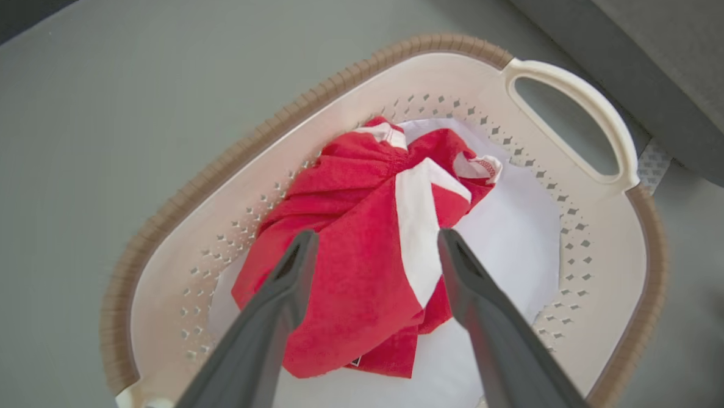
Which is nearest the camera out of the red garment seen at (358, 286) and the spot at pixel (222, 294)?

In the comparison between the red garment seen at (358, 286) and the spot at pixel (222, 294), the closer to the camera is the red garment seen at (358, 286).

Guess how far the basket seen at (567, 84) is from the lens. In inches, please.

The distance between the lens and the basket seen at (567, 84) is 7 inches.

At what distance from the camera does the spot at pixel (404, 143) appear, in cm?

The spot at pixel (404, 143) sits 22 centimetres from the camera.

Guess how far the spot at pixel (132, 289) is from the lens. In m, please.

From the viewpoint of this photo, the spot at pixel (132, 289) is 0.15 metres away.

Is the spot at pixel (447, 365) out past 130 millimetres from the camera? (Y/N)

Y

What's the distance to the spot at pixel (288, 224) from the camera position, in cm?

Looking through the camera, the spot at pixel (288, 224) is about 21 centimetres away.

